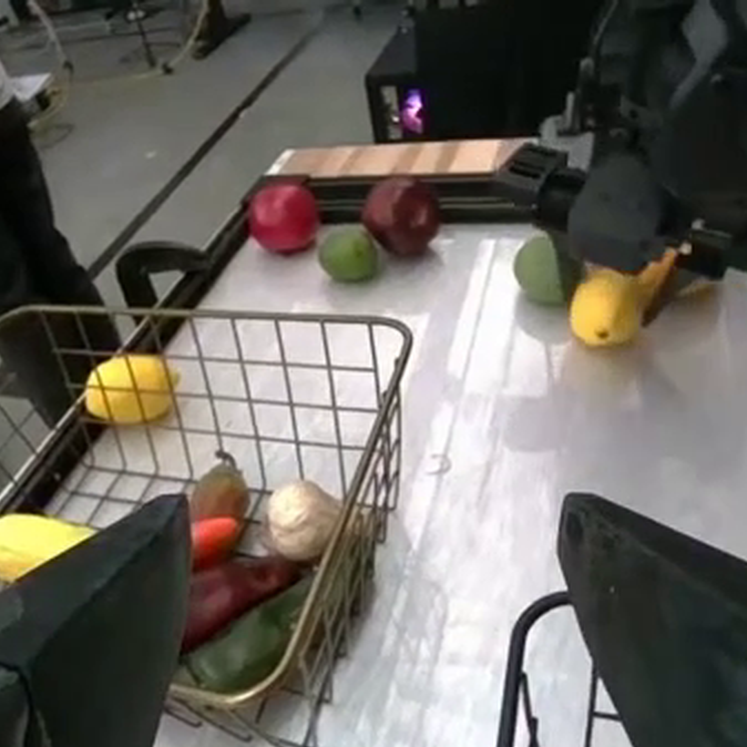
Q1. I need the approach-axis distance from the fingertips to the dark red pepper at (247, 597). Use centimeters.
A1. 21.5

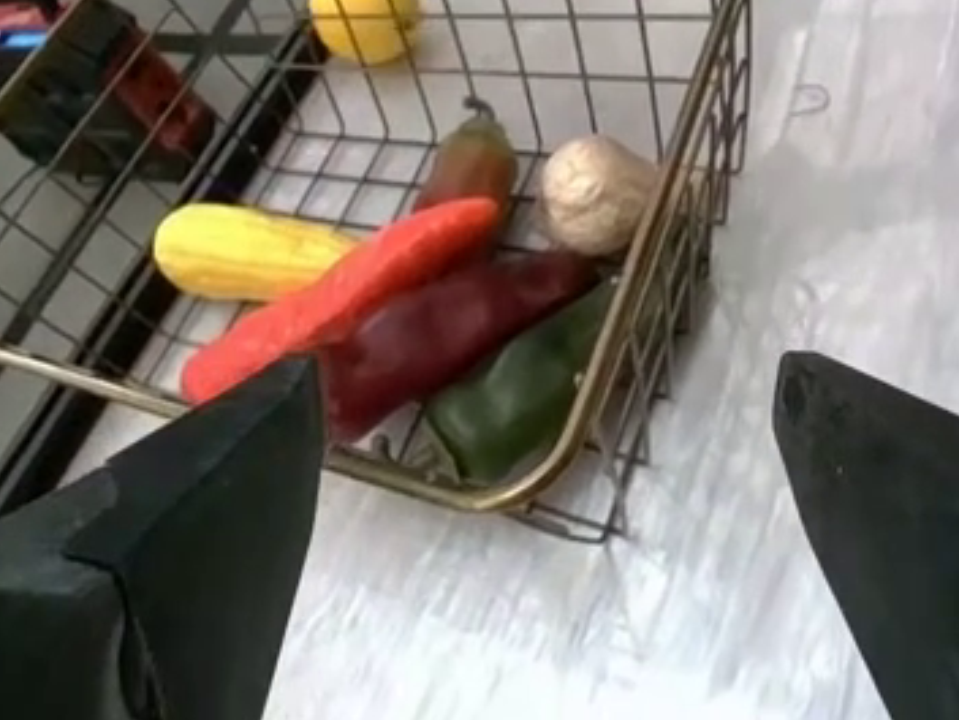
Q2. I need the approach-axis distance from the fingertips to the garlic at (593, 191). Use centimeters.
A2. 21.6

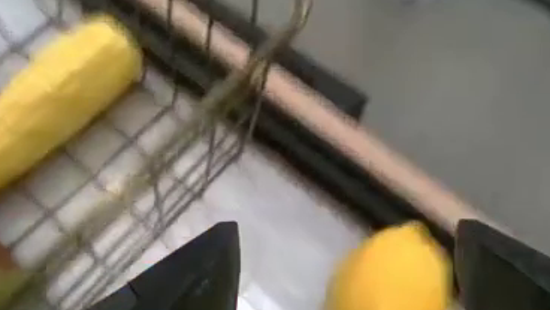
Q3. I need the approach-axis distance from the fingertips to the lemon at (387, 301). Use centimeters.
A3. 8.0

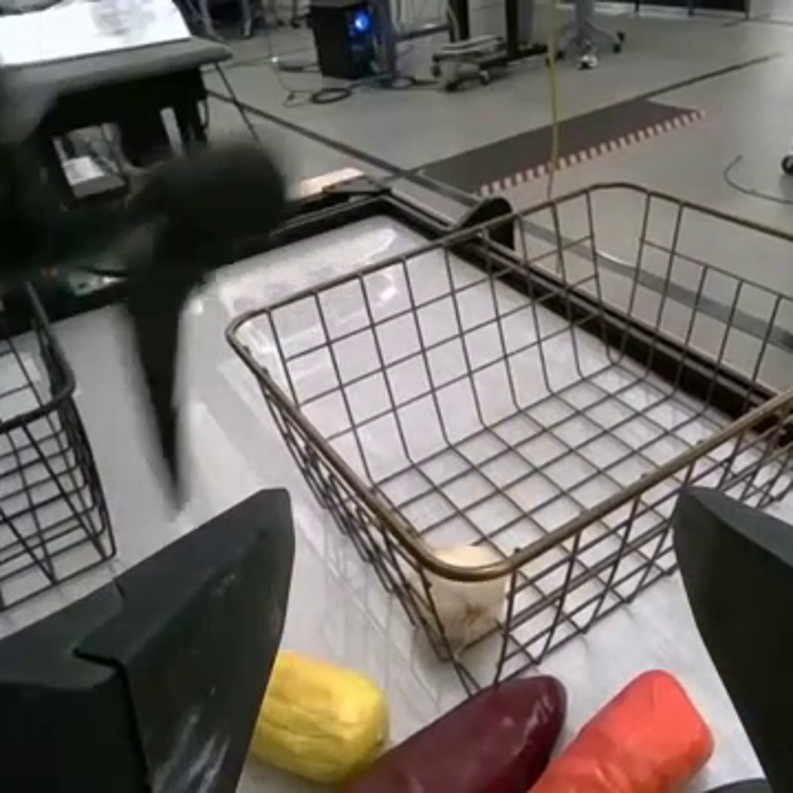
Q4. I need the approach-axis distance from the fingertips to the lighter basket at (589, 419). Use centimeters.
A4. 35.2

